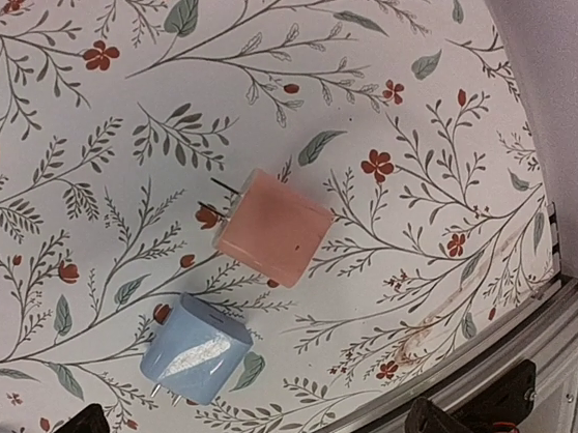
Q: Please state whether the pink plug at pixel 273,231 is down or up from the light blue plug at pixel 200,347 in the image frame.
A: Up
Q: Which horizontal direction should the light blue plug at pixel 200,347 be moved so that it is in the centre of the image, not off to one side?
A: Right
